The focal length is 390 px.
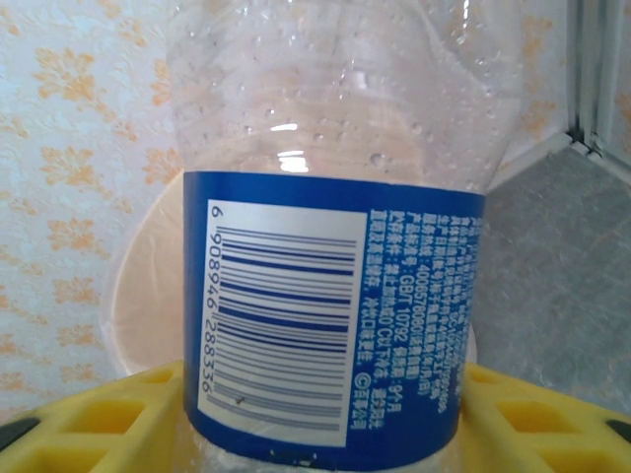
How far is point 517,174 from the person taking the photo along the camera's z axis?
1.801 ft

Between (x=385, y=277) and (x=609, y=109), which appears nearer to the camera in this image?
(x=385, y=277)

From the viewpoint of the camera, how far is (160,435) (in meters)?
0.064

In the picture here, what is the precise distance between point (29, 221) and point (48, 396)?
1.195ft

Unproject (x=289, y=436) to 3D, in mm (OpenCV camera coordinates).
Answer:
(-4, 30, 56)

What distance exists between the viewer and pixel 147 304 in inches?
12.92

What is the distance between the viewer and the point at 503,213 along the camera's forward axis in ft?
1.710

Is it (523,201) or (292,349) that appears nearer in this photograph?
(292,349)

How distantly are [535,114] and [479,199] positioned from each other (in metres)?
0.566

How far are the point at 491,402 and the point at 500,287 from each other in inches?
17.42

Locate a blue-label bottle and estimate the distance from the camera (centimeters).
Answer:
(325, 296), 5.4 centimeters

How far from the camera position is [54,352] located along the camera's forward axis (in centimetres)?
56.0

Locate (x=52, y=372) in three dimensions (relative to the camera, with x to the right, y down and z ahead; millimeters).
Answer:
(-410, 215, 586)

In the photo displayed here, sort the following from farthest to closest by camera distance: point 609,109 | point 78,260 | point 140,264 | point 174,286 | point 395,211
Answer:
1. point 609,109
2. point 78,260
3. point 174,286
4. point 140,264
5. point 395,211

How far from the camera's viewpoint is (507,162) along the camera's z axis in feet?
1.860

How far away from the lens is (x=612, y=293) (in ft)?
1.340

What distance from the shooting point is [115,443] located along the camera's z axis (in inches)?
2.27

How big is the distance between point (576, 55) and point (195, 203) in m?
0.569
